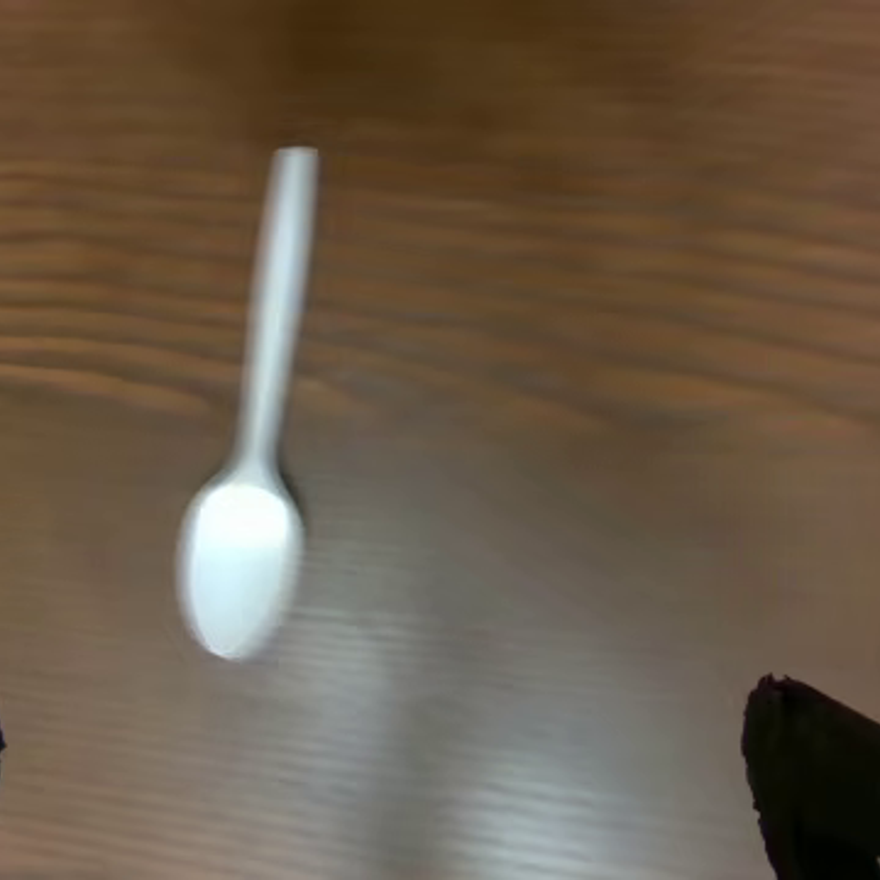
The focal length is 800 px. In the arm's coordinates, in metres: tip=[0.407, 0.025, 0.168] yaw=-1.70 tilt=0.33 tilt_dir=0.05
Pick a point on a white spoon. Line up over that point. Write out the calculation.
White spoon: at (240, 541)
Going straight down, the gripper lands at: (390, 472)
Error right in the picture: about -0.050 m
Error up in the picture: about -0.023 m
Picture right, in the arm's axes = (cos(yaw), sin(yaw)) = (cos(-1.70), sin(-1.70)) = (-0.129, -0.992)
Picture up, in the arm's axes = (-sin(yaw), cos(yaw)) = (0.992, -0.129)
Move = error right * picture right + error up * picture up = -0.050 * (-0.129, -0.992) + (-0.023) * (0.992, -0.129) = (-0.016, 0.053) m
Goal = tip + move = (0.407, 0.025) + (-0.016, 0.053) = (0.391, 0.078) m
Distance to move = sqrt((-0.016)^2 + 0.053^2) = 0.055 m
Already lined up (within 0.02 m)? 0.055 >= 0.02, so no
